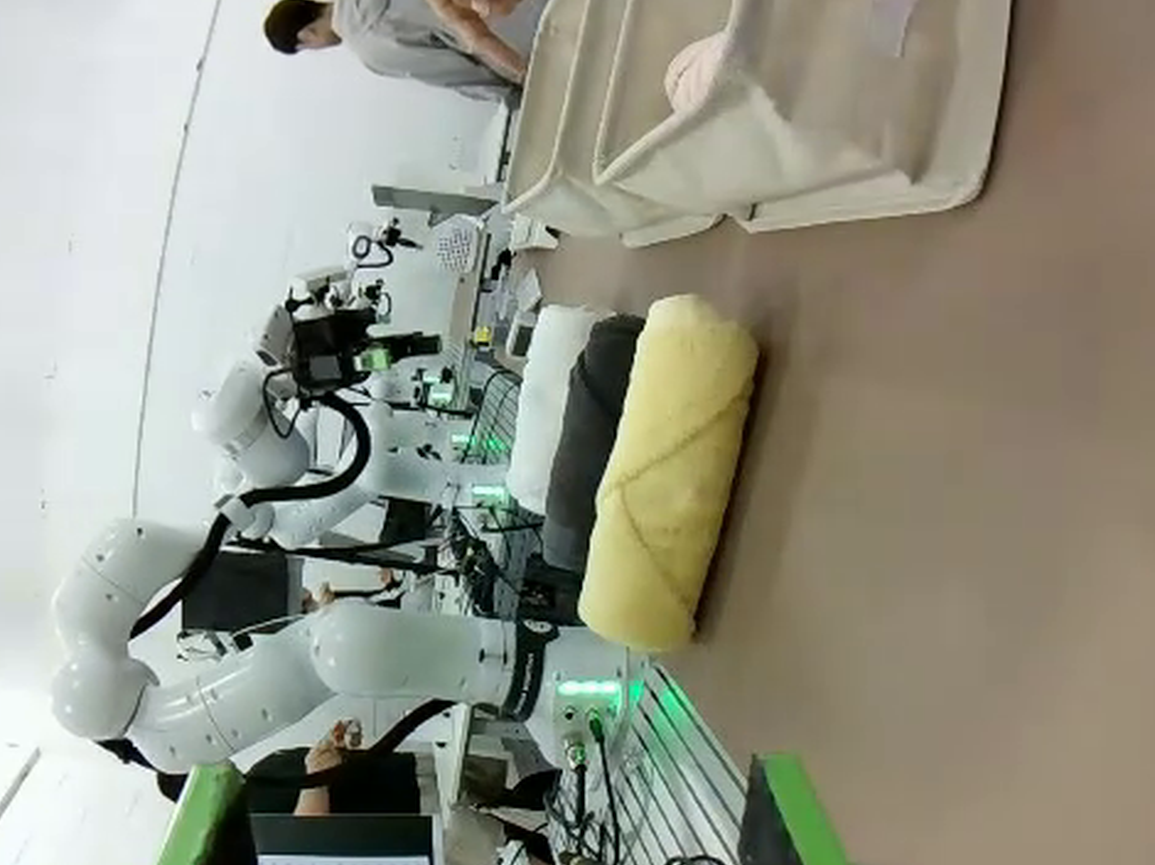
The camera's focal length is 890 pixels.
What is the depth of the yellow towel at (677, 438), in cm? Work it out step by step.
Physical size: about 22.4 cm
Endpoints: (626, 644), (710, 308)
Size in pixels = sqrt((710 - 626)^2 + (644 - 308)^2) = 346 px
Depth = focal length * physical size / size in pixels = 890 * 22.4 / 346 = 57.6 cm
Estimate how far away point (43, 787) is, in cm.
339.3
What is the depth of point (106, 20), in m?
3.57
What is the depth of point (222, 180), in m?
3.98
